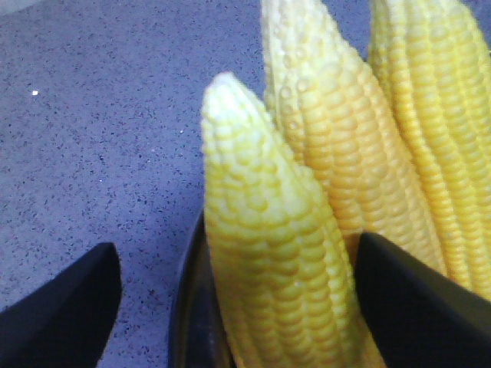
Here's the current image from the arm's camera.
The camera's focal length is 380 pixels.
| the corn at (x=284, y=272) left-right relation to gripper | right |
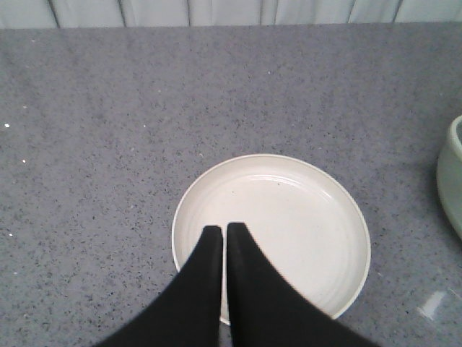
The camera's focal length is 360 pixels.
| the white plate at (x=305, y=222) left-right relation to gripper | right |
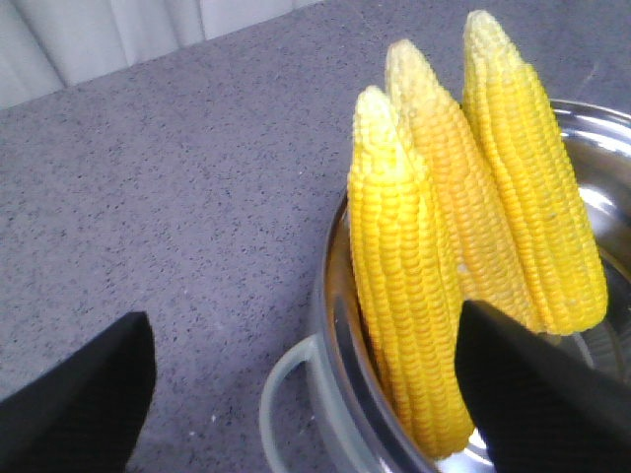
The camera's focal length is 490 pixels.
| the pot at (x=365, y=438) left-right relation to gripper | right |
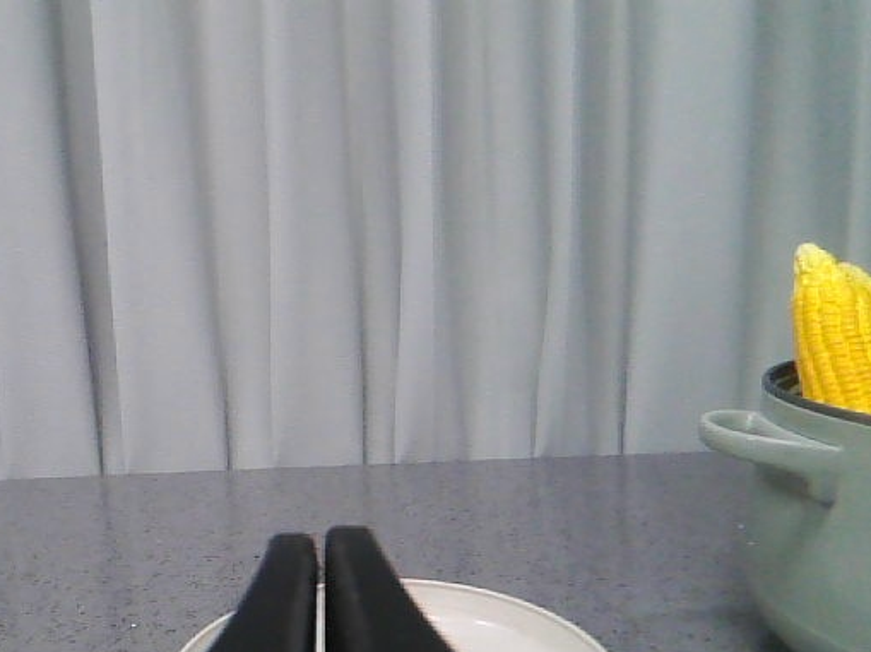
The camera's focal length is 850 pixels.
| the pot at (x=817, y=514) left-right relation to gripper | right |
